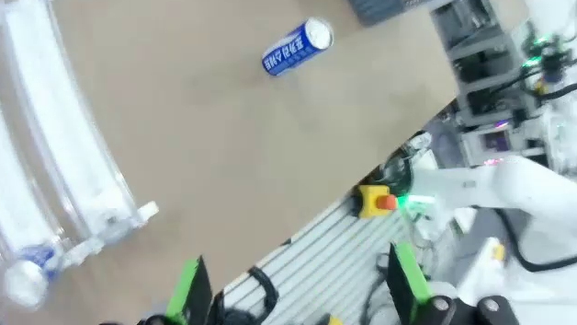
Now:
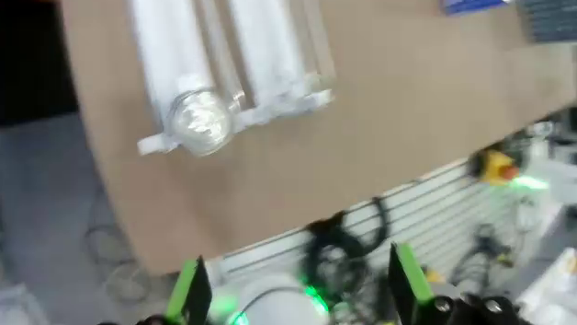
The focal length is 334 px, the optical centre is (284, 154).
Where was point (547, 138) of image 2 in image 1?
[429, 148]
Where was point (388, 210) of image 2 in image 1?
[269, 278]
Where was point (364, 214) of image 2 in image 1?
[244, 289]
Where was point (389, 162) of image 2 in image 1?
[234, 247]
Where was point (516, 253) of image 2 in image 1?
[431, 265]
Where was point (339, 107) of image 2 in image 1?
[167, 214]
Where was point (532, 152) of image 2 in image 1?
[415, 168]
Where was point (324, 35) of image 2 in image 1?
[135, 150]
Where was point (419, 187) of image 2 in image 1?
[295, 245]
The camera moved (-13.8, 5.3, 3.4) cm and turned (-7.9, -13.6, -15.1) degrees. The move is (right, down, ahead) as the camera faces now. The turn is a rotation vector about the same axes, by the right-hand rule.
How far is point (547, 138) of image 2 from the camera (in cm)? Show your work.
Same point in image 1: (429, 148)
Lens distortion: too large to triangulate
Depth by eye ≈ 83.2 cm
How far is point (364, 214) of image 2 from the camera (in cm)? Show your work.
Same point in image 1: (244, 289)
Lens distortion: too large to triangulate
Depth by eye ≈ 64.1 cm
